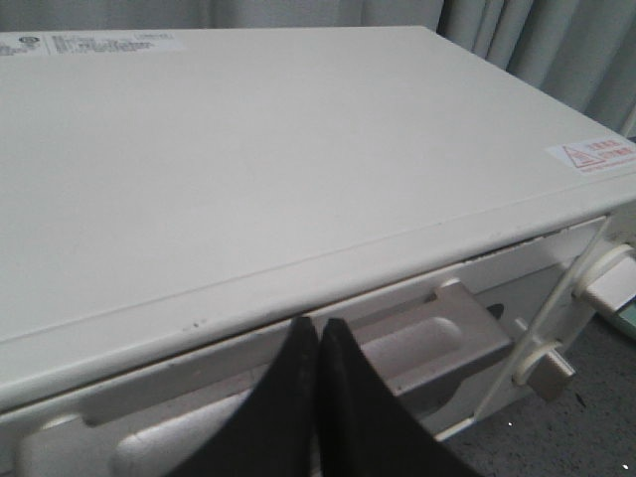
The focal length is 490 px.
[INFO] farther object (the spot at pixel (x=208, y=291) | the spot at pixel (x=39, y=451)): The spot at pixel (x=208, y=291)
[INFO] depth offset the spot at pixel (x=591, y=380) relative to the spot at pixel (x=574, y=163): 14.6cm
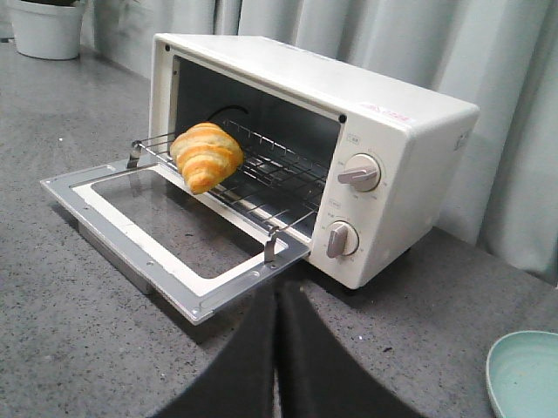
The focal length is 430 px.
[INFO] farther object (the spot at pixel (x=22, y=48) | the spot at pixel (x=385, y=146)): The spot at pixel (x=22, y=48)
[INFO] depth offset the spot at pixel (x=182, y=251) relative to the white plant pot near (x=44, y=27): -52.1cm
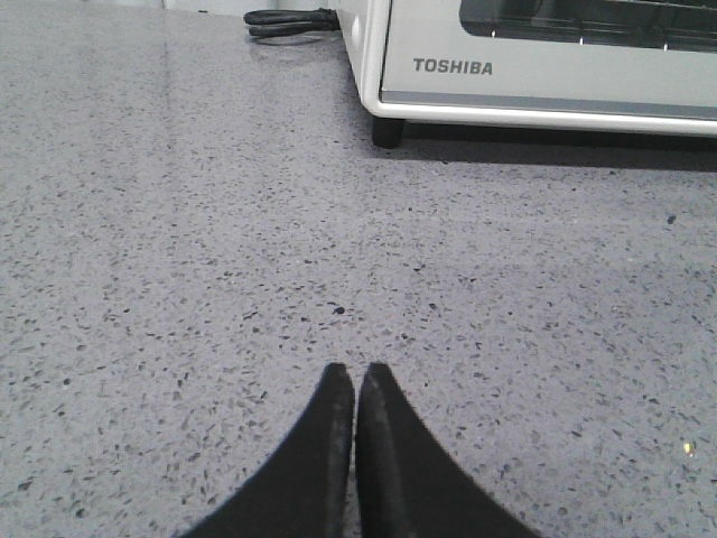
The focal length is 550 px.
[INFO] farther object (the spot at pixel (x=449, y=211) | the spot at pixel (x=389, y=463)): The spot at pixel (x=449, y=211)
